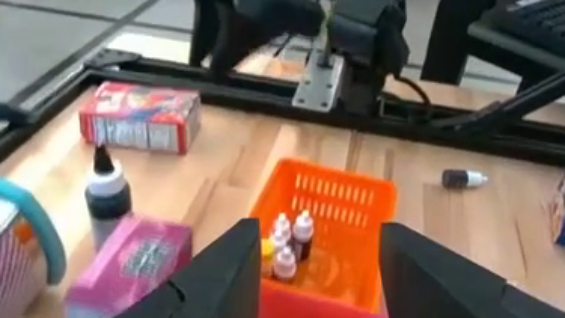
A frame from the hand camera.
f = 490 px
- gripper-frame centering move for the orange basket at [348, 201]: right by 0.06 m / down by 0.14 m
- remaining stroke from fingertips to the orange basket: 0.33 m
